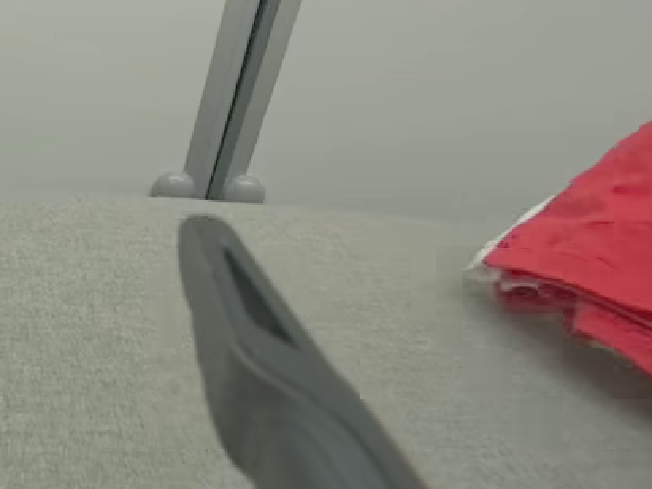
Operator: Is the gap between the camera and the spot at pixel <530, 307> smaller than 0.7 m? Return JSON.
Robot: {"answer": true}
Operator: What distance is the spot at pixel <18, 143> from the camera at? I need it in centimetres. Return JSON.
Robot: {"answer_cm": 65.0}
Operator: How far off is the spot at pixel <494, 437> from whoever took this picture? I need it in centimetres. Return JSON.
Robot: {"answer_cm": 30.8}
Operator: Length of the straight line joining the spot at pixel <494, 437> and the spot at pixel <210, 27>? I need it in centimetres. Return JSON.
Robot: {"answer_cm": 45.7}
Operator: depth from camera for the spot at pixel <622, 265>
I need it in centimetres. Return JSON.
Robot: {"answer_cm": 37.1}
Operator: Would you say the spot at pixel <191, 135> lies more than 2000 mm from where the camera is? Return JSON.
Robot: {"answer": false}
